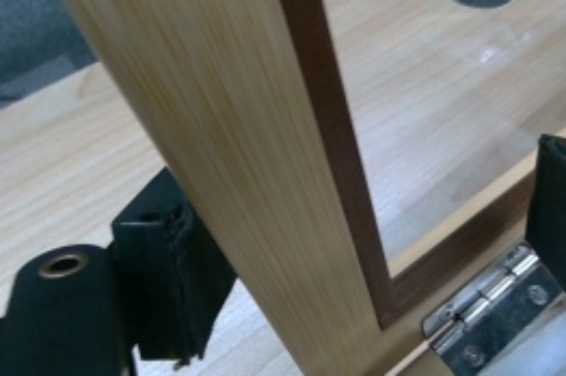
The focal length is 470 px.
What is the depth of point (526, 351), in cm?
13.0
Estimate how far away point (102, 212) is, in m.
0.210
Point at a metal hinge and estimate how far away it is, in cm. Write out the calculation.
Position in the image: (474, 325)
Edge pixels: (469, 283), (514, 336)
Apparent size = sqrt((514 - 469)**2 + (336 - 283)**2) = 70 px
True size ~ 1.7 cm
Depth = focal length * true size / apparent size = 470 * 1.7 / 70 = 11.4 cm
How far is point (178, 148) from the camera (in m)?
0.049
